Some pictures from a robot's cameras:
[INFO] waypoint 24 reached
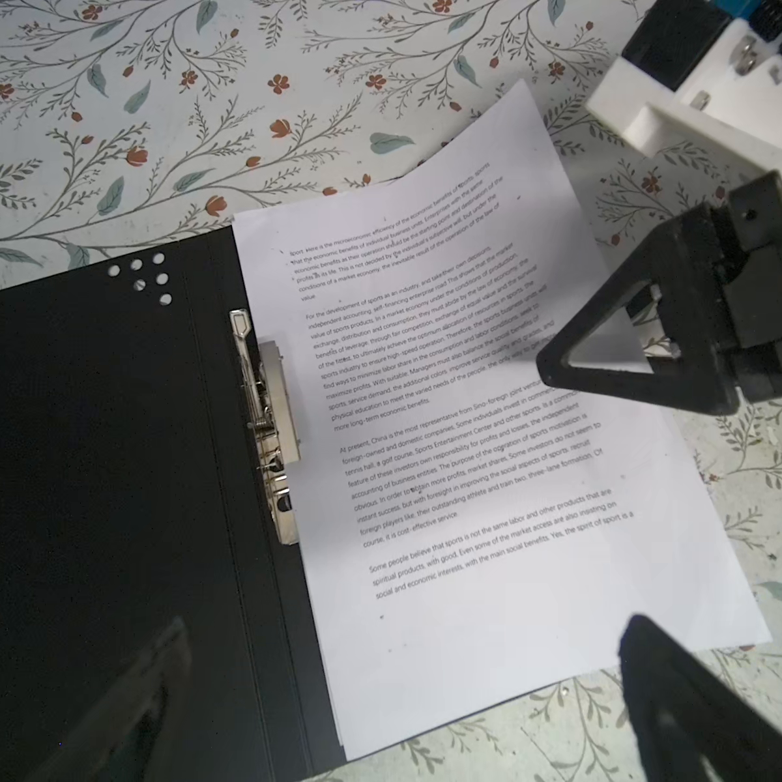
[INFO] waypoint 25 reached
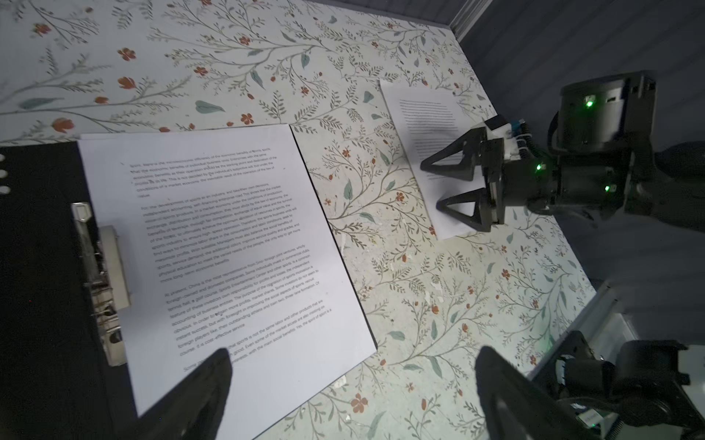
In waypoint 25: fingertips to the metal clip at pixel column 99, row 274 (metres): 0.244
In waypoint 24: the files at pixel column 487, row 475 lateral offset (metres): right by 0.052
